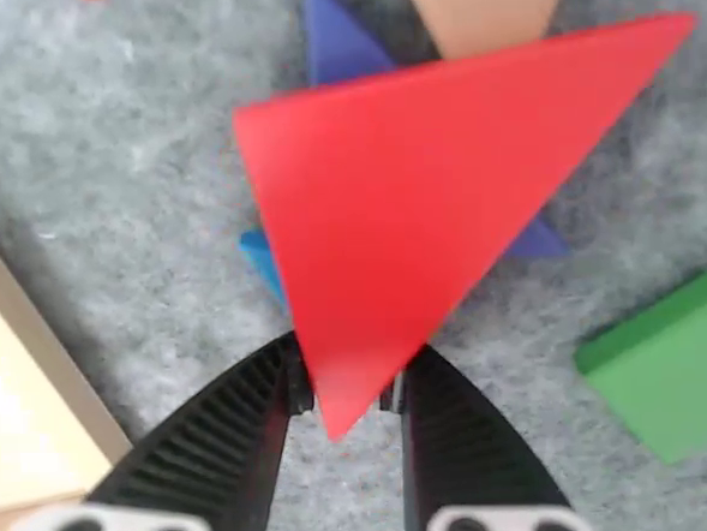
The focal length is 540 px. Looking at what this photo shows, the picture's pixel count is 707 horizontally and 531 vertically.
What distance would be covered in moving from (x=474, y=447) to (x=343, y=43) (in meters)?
0.069

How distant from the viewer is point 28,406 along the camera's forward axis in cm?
11.7

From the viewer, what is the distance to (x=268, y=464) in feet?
0.318

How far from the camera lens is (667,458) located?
0.397 feet

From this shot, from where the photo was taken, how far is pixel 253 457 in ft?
0.295

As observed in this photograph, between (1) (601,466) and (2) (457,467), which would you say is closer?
(2) (457,467)

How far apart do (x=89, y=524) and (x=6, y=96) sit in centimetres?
7.5

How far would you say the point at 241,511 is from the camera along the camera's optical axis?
8.1 cm

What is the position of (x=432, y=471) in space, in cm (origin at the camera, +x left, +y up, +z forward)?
(-1.3, -3.3, 8.6)

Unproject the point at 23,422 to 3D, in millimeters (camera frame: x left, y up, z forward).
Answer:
(78, -37, 130)

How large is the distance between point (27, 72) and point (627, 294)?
12.3 centimetres

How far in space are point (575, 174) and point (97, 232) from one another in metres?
0.094

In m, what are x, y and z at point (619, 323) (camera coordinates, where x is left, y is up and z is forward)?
(-0.057, -0.012, 0.116)

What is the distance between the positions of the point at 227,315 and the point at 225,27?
5.7 centimetres

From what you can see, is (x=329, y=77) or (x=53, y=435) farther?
(x=53, y=435)

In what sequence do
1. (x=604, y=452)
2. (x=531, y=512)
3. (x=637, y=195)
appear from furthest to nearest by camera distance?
(x=604, y=452), (x=637, y=195), (x=531, y=512)

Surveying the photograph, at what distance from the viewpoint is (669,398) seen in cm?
11.3

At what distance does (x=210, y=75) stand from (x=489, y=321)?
74mm

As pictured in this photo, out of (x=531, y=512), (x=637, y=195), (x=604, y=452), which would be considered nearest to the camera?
(x=531, y=512)

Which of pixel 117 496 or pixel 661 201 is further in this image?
pixel 661 201

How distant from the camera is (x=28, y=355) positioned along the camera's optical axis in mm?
112

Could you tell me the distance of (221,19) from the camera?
3.57 inches

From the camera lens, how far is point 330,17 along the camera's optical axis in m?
0.084
